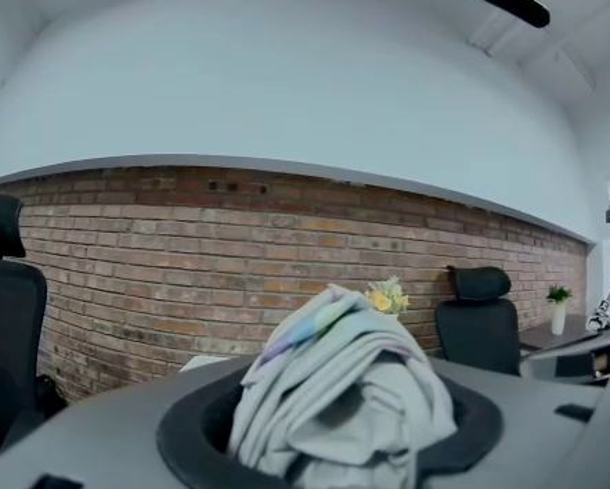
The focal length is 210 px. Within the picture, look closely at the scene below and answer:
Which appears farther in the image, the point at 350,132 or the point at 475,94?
the point at 475,94

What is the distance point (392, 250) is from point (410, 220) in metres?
0.162

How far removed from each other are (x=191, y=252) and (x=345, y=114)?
77.0 centimetres

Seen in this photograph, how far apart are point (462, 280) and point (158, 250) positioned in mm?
1178

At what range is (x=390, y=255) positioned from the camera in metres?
0.806

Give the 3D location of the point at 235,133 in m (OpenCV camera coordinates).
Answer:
(-0.241, -0.376, 0.664)

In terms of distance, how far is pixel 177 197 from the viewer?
0.762 m

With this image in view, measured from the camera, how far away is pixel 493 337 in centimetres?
62.6

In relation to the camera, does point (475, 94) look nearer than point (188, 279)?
No

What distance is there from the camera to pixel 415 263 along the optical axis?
813mm

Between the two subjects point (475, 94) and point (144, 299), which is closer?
point (144, 299)

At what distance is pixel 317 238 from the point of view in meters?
0.787

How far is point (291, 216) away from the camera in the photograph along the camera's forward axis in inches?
31.06

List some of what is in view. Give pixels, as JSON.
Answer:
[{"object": "bundled umbrella", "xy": [339, 381]}]

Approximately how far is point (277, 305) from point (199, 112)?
0.752m

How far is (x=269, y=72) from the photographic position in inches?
27.93

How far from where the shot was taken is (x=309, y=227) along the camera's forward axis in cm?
79.0

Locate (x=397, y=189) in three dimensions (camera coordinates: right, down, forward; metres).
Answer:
(0.376, -0.231, 0.792)
